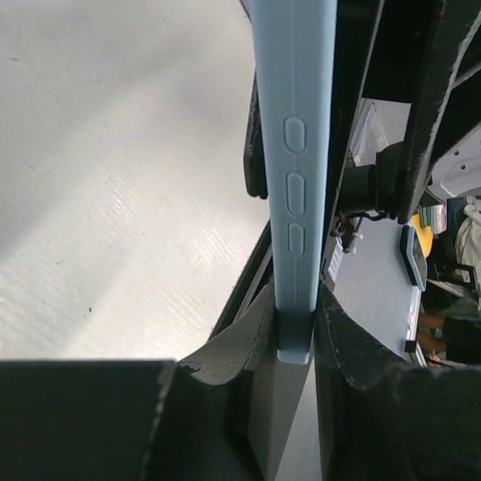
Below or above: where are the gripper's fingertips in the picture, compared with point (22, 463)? above
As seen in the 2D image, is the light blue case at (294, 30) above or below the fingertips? above
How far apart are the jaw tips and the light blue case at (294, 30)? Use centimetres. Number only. 10.1
